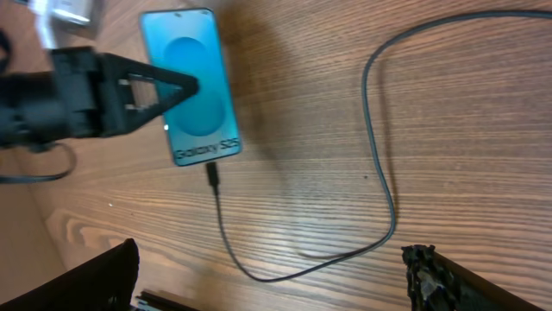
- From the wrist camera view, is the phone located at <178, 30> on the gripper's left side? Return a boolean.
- True
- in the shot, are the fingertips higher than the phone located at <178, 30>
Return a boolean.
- False
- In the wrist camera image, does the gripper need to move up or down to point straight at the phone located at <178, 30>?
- Up
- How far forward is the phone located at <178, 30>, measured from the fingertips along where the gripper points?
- ~205 millimeters
